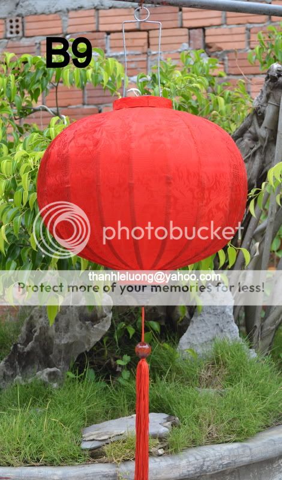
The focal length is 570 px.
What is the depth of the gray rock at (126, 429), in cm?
219.7
